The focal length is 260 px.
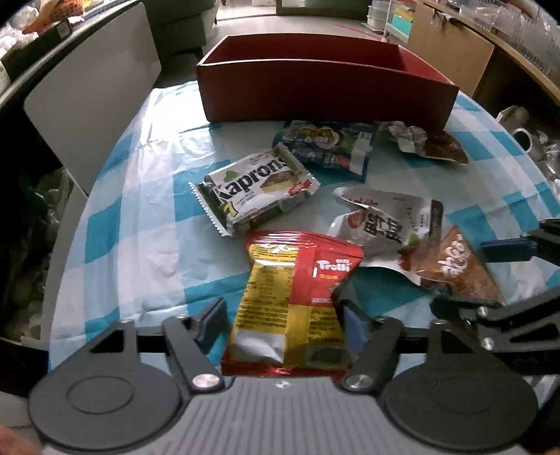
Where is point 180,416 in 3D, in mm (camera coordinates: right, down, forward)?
(-23, 38, 45)

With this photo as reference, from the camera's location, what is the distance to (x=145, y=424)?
0.130ft

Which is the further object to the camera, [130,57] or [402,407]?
[130,57]

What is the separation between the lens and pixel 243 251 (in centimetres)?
18.0

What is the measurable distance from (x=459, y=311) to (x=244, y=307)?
0.13 meters

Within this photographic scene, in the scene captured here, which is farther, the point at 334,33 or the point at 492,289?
the point at 334,33

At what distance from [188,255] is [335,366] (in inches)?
4.84

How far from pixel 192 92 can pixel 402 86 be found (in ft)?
0.89

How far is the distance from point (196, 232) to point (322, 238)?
9.4 cm

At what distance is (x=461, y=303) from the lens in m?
0.13

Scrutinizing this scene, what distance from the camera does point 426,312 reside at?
160 mm

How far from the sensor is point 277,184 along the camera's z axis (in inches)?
7.37

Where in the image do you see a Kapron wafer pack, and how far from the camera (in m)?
[256,189], 0.185 m

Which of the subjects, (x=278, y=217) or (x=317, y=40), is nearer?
(x=278, y=217)

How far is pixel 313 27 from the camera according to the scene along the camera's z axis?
1.11m

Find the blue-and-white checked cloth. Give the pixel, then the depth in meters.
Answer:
(147, 224), 0.192 meters

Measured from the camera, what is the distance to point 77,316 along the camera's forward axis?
0.550 feet

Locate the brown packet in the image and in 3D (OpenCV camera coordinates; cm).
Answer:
[455,266], at (11.8, 1.6, 14.9)

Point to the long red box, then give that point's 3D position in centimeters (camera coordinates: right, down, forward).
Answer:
(326,91), at (4.4, -15.2, 22.6)

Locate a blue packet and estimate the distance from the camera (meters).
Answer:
[329, 147], 0.216 meters

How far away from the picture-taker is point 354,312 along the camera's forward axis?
0.12 meters

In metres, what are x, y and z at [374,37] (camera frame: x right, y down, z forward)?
(0.524, -1.171, 1.068)
